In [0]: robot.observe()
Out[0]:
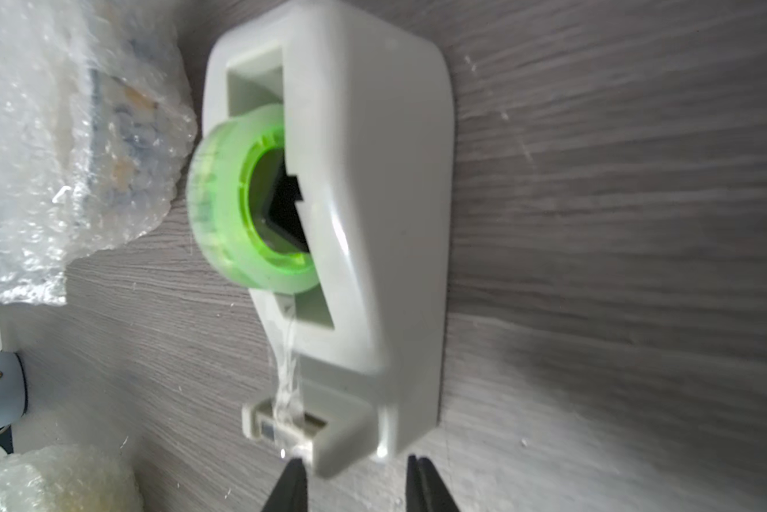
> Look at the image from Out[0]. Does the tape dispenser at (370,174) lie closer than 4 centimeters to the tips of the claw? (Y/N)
N
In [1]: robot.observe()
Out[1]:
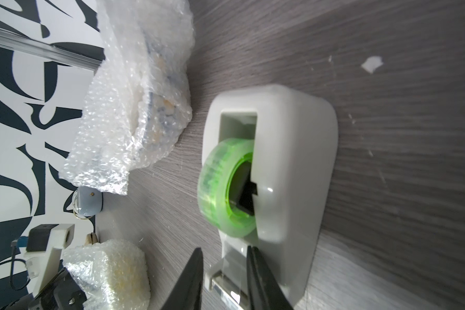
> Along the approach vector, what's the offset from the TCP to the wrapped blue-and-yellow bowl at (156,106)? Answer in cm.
Along where the gripper points, the separation between its tips and the wrapped blue-and-yellow bowl at (156,106) is 7.7 centimeters.
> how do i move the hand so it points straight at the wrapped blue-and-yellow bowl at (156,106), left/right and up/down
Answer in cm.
For a straight-on approach to the wrapped blue-and-yellow bowl at (156,106), shift the end effector 6.1 centimeters to the left and 5.8 centimeters up.
